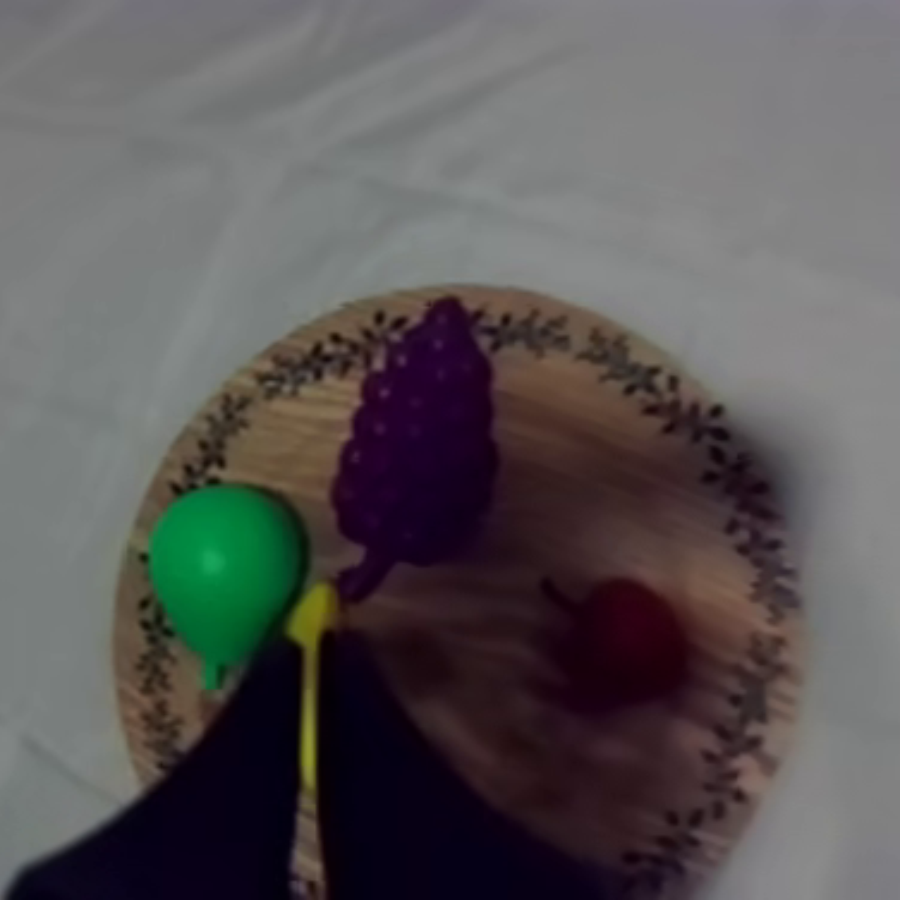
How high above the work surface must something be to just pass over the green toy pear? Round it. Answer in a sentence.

The top of the green toy pear is 6 cm above the work surface.

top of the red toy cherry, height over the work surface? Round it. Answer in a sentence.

Measured up from the work surface, the highest point of the red toy cherry is at 5 cm.

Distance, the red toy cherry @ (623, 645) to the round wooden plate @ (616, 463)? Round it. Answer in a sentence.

In the real scene, the red toy cherry @ (623, 645) and the round wooden plate @ (616, 463) are separated by 9 cm, point to point.

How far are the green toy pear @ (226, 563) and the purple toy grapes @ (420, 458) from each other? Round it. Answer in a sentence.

The actual distance between the green toy pear @ (226, 563) and the purple toy grapes @ (420, 458) is close to 9 cm.

